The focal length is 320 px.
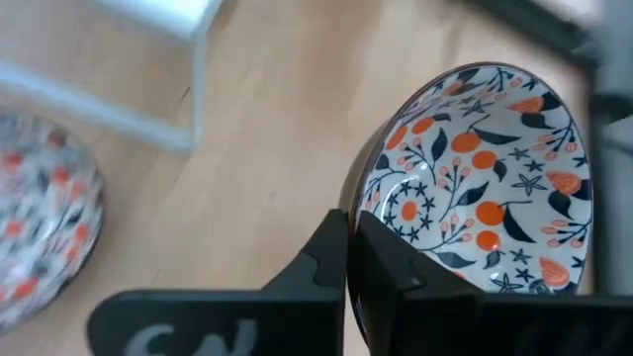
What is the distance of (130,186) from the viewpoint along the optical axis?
25.5 cm

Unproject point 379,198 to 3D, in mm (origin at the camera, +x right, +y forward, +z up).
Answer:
(28, 144, -8)

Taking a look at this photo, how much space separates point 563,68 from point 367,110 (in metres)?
0.409

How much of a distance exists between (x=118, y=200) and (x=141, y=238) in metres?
0.036

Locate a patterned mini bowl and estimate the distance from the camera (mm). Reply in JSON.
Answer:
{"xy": [475, 188], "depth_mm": 161}

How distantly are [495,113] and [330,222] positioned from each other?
105 mm

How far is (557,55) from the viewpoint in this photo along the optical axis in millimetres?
535

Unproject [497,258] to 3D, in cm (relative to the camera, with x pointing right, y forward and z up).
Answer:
(8.9, 15.6, -3.9)

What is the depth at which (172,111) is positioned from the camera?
28.0 centimetres

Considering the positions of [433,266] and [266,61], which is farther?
[266,61]

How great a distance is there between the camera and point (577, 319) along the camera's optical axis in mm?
34

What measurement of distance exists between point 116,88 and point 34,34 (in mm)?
71

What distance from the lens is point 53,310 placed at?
0.712ft

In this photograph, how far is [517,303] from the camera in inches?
1.33

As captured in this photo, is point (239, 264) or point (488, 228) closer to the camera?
point (488, 228)

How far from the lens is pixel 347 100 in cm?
35.4

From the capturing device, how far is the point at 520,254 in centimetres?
15.5

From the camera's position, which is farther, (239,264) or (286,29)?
(286,29)
